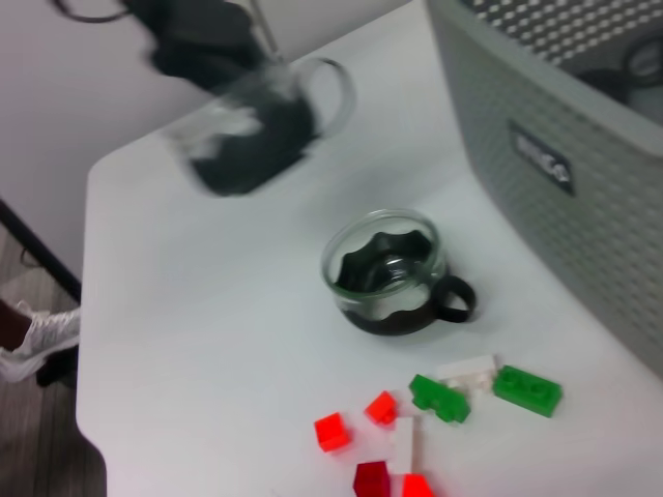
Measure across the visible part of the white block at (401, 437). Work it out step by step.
Physical span ≈ 3.0 cm
Endpoints: (399, 474), (403, 418)
Span in pixels = √((403 - 399)² + (474 - 418)²) = 56 px
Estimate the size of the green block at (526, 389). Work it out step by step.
Physical span ≈ 3.3 cm
Endpoints: (495, 377), (558, 402)
Span in pixels = √((558 - 495)² + (402 - 377)²) = 68 px
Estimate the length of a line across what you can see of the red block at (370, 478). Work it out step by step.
Physical span ≈ 1.7 cm
Endpoints: (354, 478), (388, 478)
Span in pixels = 388 - 354 = 34 px
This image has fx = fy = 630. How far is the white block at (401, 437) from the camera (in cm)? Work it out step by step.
Depth = focal length · physical span / span in pixels = 630 · 3.0 / 56 = 33.8 cm
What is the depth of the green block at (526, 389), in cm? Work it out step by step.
Depth = focal length · physical span / span in pixels = 630 · 3.3 / 68 = 30.6 cm
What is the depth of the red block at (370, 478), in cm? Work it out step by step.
Depth = focal length · physical span / span in pixels = 630 · 1.7 / 34 = 31.5 cm
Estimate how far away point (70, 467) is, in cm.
144.3
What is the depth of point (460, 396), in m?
0.332
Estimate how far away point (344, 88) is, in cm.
63.5
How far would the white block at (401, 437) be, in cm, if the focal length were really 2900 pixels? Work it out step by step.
Depth = focal length · physical span / span in pixels = 2900 · 3.0 / 56 = 155.4 cm
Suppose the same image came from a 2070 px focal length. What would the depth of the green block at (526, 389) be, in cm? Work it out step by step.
Depth = focal length · physical span / span in pixels = 2070 · 3.3 / 68 = 100.5 cm
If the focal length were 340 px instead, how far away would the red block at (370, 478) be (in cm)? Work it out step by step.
Depth = focal length · physical span / span in pixels = 340 · 1.7 / 34 = 17.0 cm
